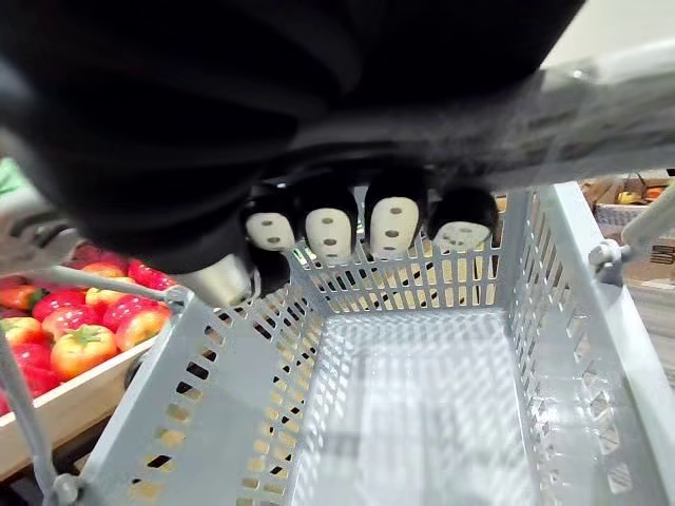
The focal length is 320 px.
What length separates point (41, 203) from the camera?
0.078 metres

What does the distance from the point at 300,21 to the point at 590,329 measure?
141 millimetres

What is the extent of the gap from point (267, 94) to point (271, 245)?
0.044 m

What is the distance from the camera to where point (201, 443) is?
205 millimetres

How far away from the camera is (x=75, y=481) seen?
0.155m

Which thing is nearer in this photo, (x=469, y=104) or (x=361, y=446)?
(x=469, y=104)

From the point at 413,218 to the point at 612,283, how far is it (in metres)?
0.092

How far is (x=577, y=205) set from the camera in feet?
0.479

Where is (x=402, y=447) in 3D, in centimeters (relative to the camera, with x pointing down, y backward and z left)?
(16.4, -28.8, -6.6)

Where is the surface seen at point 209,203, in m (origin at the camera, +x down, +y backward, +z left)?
(-0.013, -0.065, 0.025)

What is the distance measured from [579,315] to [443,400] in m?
0.204

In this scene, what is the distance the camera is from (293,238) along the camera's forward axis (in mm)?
88

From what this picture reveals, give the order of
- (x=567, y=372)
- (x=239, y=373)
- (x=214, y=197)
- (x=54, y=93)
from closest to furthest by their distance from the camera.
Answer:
(x=54, y=93) < (x=214, y=197) < (x=567, y=372) < (x=239, y=373)

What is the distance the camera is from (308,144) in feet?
0.231

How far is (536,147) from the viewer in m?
0.067

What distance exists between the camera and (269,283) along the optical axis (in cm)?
10.5

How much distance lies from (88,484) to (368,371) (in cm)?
25.1

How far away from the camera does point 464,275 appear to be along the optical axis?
1.075 feet

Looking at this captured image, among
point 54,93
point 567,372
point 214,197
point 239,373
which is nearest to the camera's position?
point 54,93

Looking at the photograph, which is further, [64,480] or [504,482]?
[504,482]

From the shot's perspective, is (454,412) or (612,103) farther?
(454,412)

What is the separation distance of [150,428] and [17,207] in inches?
5.56

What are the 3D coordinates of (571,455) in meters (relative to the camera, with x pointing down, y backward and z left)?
(0.089, -0.148, -0.113)
